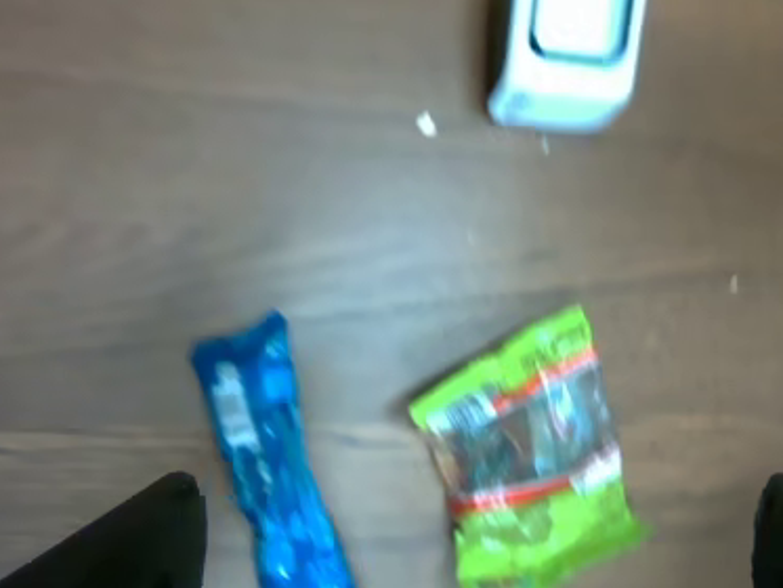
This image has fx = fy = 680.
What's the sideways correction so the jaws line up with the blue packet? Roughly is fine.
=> left: 13 cm
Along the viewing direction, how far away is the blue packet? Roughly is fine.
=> 40 cm
